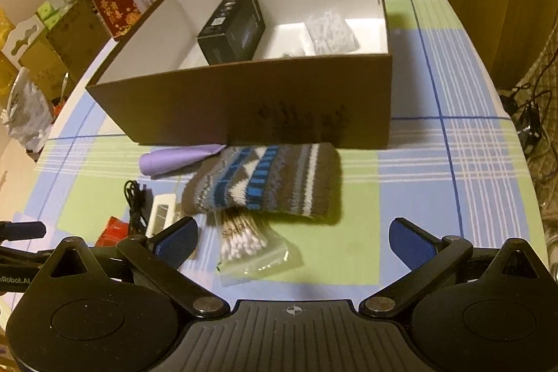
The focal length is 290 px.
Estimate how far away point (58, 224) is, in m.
0.329
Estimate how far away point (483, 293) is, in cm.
5.3
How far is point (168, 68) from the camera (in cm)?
44.6
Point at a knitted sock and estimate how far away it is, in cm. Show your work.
Position in the image: (289, 179)
Opposite edges: (190, 179), (332, 179)
Apparent span = 332 - 190 = 142 px
True span ~ 13.6 cm
Distance from the camera = focal length * true span / apparent span = 290 * 13.6 / 142 = 27.8 cm
